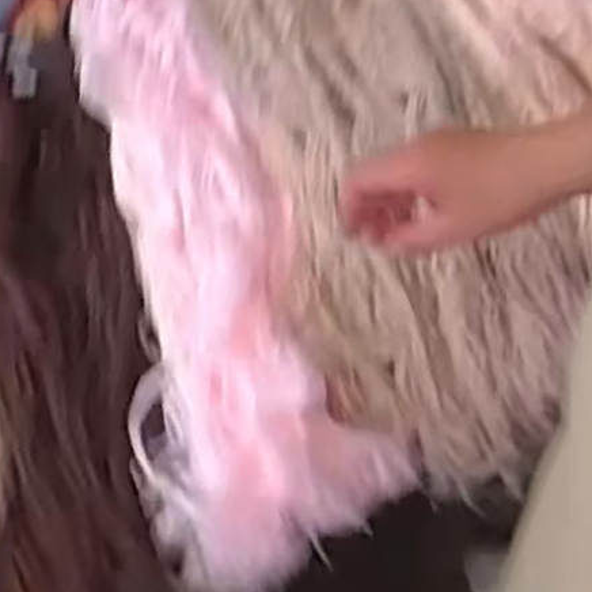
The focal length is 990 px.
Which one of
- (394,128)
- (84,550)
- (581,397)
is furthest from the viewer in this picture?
(394,128)

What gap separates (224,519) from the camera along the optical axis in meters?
0.685

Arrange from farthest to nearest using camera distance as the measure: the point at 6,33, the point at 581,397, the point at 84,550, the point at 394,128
the point at 6,33 → the point at 394,128 → the point at 84,550 → the point at 581,397

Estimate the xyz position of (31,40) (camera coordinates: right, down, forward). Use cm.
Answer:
(-22.8, -22.2, 86.4)

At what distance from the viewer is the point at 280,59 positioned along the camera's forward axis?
79.9 cm

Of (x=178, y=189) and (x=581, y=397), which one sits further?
(x=178, y=189)

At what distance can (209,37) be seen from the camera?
82.2 cm

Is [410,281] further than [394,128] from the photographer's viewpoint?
No

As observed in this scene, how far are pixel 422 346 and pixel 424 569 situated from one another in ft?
2.231

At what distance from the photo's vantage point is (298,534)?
70.7 cm

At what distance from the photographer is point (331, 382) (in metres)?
0.706

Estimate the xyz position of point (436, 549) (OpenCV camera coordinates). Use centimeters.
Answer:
(18.1, 31.9, 129.9)

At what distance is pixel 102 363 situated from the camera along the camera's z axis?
73.6cm

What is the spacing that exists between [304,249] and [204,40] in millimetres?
204

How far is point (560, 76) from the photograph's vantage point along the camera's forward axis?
742 mm

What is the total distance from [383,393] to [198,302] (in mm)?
146

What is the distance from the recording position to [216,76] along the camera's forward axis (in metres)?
0.804

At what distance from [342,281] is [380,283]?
0.036m

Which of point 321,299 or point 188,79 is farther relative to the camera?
point 188,79

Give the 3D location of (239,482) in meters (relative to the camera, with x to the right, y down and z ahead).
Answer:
(-0.036, 0.121, 0.682)

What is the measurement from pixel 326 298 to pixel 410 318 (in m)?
0.064

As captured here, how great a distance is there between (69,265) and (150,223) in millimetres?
69

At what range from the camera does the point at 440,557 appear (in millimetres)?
1296
